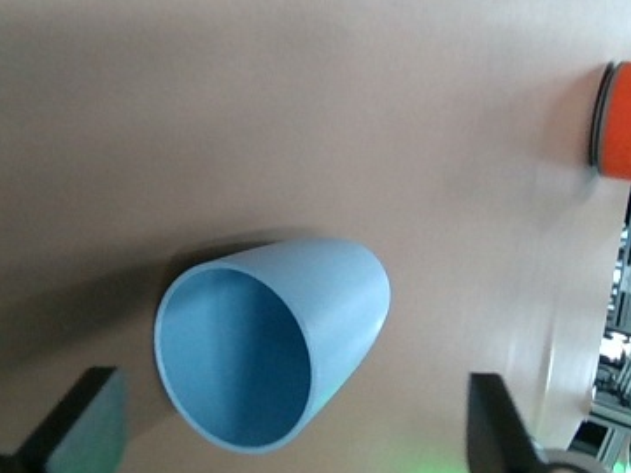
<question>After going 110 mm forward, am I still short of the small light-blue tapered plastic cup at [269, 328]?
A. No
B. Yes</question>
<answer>B</answer>
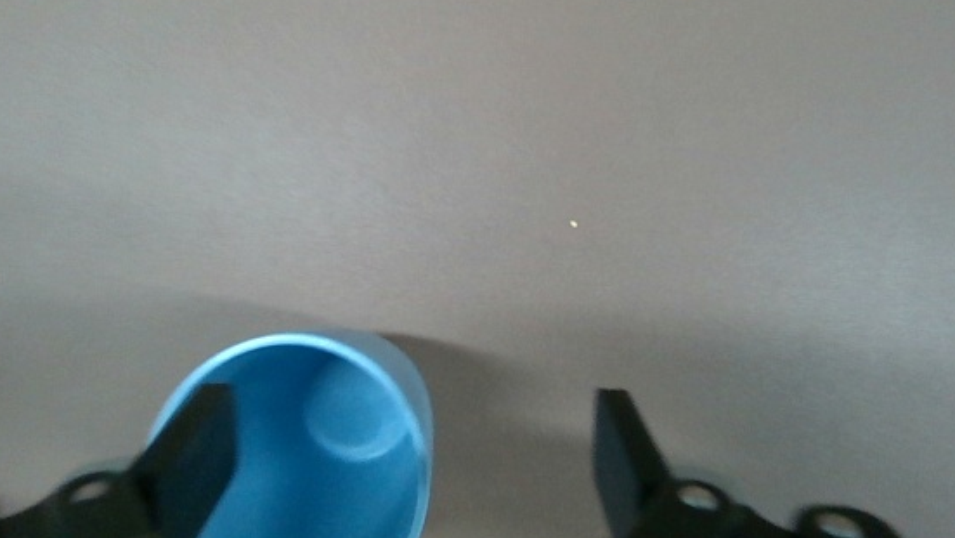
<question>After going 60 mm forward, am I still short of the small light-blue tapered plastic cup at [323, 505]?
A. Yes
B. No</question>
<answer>A</answer>
